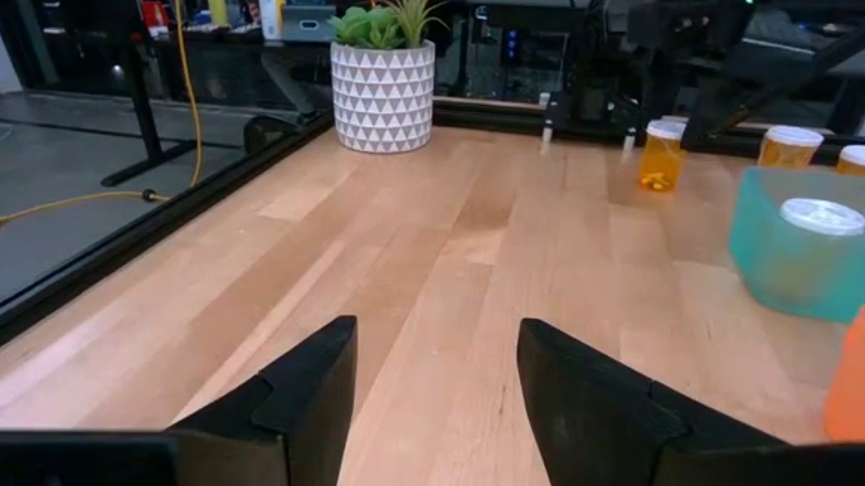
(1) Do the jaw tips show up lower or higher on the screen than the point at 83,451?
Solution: Higher.
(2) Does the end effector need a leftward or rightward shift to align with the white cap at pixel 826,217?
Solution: Right.
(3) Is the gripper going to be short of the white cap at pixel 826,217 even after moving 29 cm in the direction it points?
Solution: Nope.
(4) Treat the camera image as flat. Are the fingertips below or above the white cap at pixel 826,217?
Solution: Below.
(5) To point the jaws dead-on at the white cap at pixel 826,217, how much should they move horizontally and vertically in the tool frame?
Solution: Right by 27.6 cm, down by 2.8 cm.
